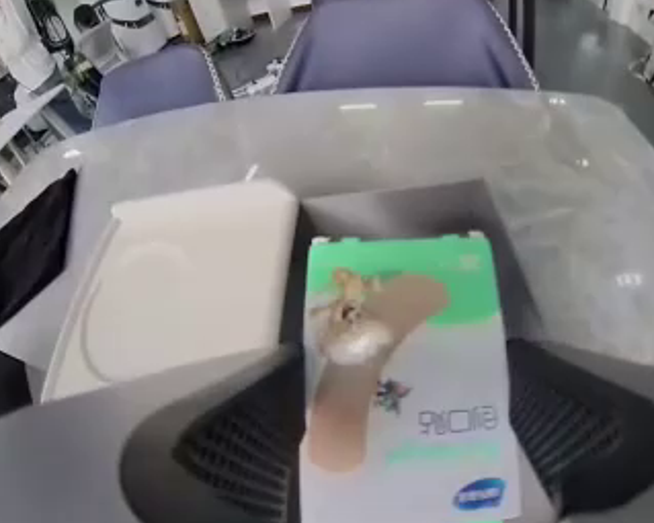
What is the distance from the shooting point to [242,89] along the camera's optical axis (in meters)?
2.035

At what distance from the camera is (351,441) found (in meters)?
0.097

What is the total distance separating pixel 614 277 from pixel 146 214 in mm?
312

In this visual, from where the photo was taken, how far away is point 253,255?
0.525 feet

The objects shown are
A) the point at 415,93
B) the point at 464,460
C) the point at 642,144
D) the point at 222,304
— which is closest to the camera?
the point at 464,460

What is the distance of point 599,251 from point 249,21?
3.969m

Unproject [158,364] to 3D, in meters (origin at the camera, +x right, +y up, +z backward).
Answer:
(-0.080, -0.050, -0.145)

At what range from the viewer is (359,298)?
0.343ft

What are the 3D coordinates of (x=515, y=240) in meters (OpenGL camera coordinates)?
(0.131, 0.011, -0.192)

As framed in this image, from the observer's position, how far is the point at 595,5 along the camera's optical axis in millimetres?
1680

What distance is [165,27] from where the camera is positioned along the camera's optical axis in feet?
9.454

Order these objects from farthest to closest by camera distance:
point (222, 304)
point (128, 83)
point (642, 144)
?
point (128, 83), point (642, 144), point (222, 304)

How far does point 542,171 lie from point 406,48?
27.4cm

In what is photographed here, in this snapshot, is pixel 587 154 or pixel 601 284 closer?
pixel 601 284

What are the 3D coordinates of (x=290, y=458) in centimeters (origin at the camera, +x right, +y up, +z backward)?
(-1.3, -6.1, -9.3)

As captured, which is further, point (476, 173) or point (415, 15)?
point (415, 15)

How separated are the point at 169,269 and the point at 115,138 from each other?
0.474 meters

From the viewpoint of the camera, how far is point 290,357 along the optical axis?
94 mm

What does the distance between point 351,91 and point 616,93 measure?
185.5cm

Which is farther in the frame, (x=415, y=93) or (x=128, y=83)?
(x=128, y=83)

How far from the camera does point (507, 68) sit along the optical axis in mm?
316

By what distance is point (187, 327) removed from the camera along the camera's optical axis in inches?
5.93

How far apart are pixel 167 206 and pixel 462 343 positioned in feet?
0.599
